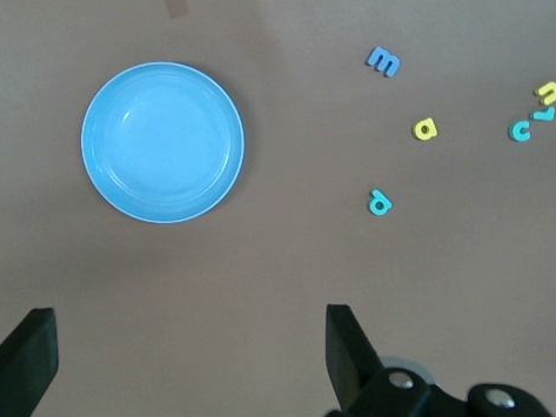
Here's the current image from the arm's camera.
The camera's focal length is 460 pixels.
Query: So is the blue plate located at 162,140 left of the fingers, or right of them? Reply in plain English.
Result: The side of the gripper that the blue plate located at 162,140 is on is the left.
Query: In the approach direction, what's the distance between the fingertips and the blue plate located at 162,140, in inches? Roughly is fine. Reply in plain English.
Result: Counting only the direction the gripper points, the blue plate located at 162,140 is ahead of the jaw tips by 16 inches.
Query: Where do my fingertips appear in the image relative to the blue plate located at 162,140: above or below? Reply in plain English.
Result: The fingertips appear below the blue plate located at 162,140 in the image.
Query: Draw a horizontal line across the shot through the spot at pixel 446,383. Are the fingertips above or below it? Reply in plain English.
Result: The fingertips appear above the spot at pixel 446,383 in the shot.
